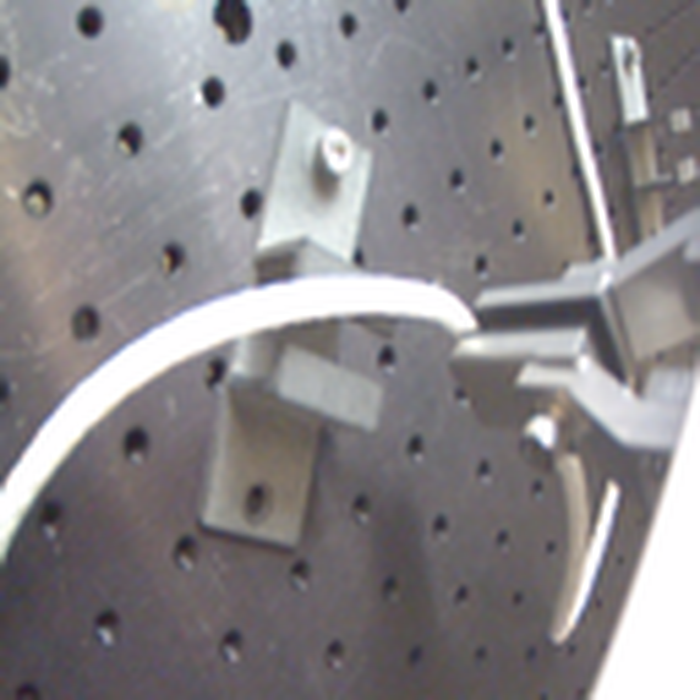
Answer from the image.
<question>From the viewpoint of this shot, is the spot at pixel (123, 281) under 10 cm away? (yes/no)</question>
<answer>no</answer>
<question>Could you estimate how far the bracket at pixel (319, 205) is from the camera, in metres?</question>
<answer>Estimated at 0.156 m.</answer>
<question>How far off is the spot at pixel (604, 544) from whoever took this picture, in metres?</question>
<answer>Estimated at 0.253 m.</answer>
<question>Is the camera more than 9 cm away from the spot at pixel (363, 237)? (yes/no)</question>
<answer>yes</answer>
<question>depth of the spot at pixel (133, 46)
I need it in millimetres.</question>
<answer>The camera is 126 mm from the spot at pixel (133, 46).</answer>
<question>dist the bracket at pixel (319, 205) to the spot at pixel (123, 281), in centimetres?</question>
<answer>Just about 5.6 cm.</answer>
